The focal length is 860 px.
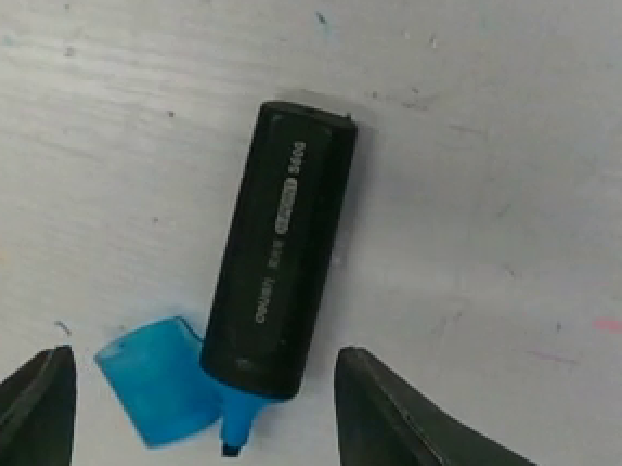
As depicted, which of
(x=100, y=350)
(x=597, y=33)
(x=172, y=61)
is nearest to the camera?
(x=597, y=33)

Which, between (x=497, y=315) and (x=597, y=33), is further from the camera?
(x=497, y=315)

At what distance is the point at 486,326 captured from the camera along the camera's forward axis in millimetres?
218

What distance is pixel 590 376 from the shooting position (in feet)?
0.71

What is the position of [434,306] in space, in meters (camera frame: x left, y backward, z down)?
(-0.030, -0.219, 0.018)

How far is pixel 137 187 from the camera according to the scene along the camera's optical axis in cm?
22.7

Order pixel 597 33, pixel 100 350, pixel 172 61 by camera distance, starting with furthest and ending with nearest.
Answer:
pixel 100 350 > pixel 172 61 > pixel 597 33

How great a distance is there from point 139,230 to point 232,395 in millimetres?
51

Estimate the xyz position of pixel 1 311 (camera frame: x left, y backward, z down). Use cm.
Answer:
(9.5, -25.3, 2.4)

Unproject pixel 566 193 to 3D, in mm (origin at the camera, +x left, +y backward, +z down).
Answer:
(-58, -202, -9)

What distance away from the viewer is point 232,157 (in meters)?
0.22

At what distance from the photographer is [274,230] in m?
0.21

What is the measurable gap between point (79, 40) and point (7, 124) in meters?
0.04

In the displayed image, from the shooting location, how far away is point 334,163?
0.662ft

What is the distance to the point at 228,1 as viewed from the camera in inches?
8.01

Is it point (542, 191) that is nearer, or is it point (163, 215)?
point (542, 191)

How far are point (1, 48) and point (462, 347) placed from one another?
0.476 feet

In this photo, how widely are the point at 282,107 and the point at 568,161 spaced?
6.6 cm

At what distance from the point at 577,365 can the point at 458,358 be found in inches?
1.10

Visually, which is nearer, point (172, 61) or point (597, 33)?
point (597, 33)

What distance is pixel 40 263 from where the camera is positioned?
0.800ft

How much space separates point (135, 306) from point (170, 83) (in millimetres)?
66

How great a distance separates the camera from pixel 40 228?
0.786 feet
